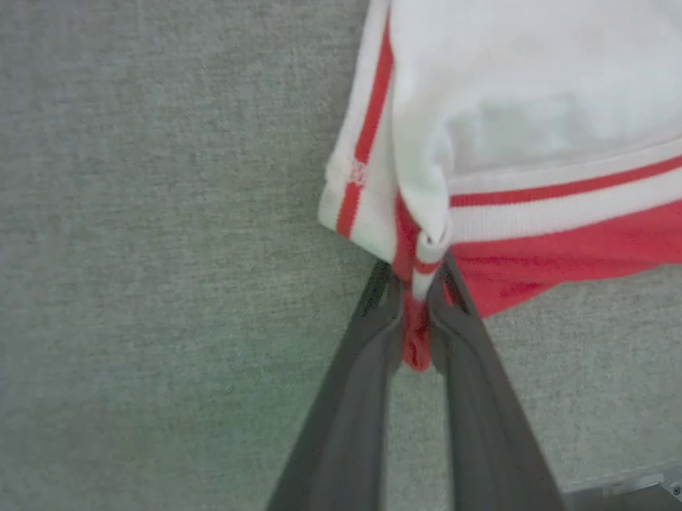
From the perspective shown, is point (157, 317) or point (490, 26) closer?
point (490, 26)

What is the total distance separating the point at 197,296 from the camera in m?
0.105

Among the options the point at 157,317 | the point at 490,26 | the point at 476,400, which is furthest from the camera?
the point at 157,317

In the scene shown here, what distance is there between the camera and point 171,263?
0.104 m

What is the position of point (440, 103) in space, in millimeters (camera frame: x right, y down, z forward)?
(23, -35, 84)

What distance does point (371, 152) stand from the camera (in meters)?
0.091

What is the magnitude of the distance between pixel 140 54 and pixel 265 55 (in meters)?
0.030

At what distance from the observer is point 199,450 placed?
0.113 metres

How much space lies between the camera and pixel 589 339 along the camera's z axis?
10.2 cm

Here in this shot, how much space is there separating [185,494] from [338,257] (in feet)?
0.262

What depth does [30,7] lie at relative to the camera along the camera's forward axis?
3.82 inches

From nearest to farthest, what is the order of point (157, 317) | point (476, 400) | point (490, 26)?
point (476, 400) < point (490, 26) < point (157, 317)

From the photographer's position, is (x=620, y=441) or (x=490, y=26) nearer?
(x=490, y=26)

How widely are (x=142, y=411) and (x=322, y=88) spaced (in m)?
0.096

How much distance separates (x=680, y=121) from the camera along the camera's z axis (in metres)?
0.083

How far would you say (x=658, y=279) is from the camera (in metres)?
0.097

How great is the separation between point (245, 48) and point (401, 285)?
0.068 m

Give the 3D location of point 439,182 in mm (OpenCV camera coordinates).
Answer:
(23, -17, 86)

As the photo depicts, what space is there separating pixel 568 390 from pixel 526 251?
0.048 meters

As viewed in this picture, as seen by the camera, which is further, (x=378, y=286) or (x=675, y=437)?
(x=675, y=437)

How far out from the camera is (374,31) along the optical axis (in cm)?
8.9

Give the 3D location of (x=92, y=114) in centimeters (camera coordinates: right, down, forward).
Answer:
(-6.0, -3.4, 9.9)

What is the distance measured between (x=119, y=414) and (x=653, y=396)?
0.155 meters
